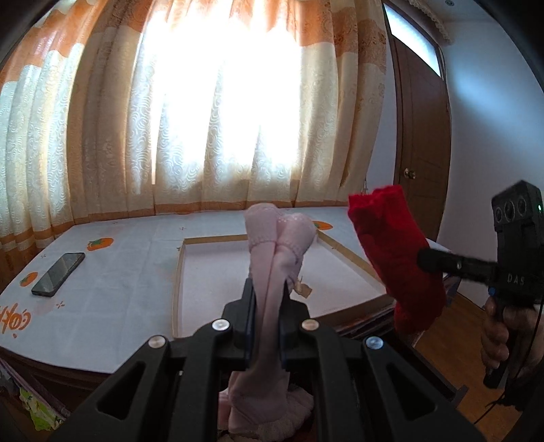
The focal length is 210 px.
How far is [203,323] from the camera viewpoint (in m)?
0.207

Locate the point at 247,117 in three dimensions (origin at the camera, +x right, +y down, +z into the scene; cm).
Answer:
(-5.3, -33.3, 53.5)

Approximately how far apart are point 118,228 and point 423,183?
4.730 feet

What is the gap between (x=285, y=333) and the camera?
0.071m

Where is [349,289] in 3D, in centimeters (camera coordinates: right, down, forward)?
(12.0, 8.1, 27.3)

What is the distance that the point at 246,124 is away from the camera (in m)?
0.544

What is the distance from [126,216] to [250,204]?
1.303 ft

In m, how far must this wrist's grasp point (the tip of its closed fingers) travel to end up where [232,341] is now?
0.061

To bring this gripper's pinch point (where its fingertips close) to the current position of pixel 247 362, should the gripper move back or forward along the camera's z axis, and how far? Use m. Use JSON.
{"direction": "back", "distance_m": 0.067}

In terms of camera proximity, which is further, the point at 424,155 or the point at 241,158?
the point at 424,155

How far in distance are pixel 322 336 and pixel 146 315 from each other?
0.712ft

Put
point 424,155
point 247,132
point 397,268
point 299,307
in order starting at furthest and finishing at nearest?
point 424,155, point 247,132, point 397,268, point 299,307

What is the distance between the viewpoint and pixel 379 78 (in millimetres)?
560

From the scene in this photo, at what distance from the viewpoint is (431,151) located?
0.898 meters

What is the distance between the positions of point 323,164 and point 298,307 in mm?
653

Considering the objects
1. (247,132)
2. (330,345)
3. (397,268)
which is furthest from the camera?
(247,132)

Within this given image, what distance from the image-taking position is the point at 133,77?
35.9 cm

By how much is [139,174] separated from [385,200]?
58.4cm

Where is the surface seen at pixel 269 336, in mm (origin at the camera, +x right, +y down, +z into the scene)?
(2, 45, 83)

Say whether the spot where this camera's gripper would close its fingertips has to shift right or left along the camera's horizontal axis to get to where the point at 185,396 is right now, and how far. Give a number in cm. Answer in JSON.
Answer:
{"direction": "left", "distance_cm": 2.1}

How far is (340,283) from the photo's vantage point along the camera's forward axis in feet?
0.936

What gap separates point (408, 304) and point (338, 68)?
769 mm

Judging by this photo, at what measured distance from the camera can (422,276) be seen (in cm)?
13.1

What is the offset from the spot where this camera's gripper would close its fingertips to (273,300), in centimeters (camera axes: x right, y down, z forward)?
(0.4, -0.4, -4.1)

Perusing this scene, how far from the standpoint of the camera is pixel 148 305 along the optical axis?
0.218 m

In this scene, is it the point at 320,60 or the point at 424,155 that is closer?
the point at 320,60
